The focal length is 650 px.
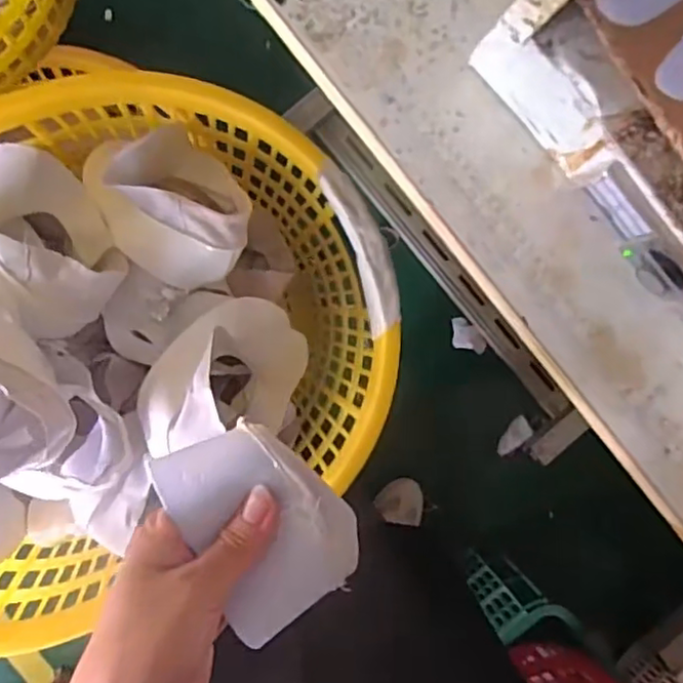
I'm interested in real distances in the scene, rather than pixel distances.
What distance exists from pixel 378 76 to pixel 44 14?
32.1cm

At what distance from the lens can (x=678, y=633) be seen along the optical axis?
1239 mm

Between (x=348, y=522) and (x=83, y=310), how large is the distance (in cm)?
37.2

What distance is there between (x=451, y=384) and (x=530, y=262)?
3.019 feet

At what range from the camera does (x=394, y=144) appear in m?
0.48

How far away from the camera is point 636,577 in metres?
1.29

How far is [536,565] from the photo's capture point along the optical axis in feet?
4.44

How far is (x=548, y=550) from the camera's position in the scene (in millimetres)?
1347

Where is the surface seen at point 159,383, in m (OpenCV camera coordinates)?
(-0.167, 0.038, 0.596)

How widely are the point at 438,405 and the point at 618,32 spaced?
106.9 centimetres

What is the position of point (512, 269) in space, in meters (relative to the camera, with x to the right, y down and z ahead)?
(0.132, -0.056, 0.502)

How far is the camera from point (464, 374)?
1.39 meters

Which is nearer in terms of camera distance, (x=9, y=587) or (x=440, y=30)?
(x=440, y=30)

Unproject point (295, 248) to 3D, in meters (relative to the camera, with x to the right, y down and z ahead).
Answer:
(-0.058, -0.118, 0.829)

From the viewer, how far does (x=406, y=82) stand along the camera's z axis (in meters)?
0.48

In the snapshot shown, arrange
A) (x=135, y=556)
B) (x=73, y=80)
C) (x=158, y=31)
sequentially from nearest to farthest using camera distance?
(x=135, y=556) < (x=73, y=80) < (x=158, y=31)

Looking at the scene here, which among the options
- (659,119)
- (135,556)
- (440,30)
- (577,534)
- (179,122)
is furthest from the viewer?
(577,534)

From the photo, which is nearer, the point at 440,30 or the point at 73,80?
the point at 440,30

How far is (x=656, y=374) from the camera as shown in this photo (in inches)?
20.18

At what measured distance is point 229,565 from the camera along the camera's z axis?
11.56 inches

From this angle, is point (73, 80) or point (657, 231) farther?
point (73, 80)

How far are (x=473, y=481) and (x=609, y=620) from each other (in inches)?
14.61

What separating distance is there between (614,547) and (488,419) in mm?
350
